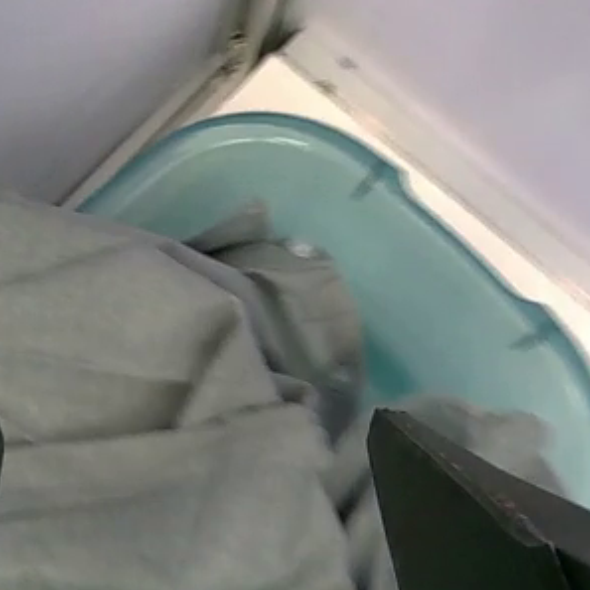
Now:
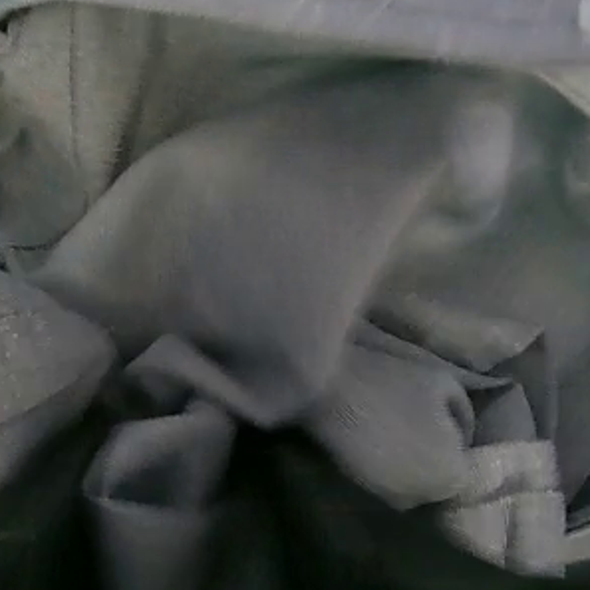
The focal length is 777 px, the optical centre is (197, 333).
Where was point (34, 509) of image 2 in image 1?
on the gripper
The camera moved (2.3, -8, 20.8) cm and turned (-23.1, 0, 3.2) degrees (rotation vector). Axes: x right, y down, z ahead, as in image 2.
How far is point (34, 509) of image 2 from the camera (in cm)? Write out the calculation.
In image 1: it moves with the camera, so can't triangulate
Depth by eye ≈ 9.4 cm
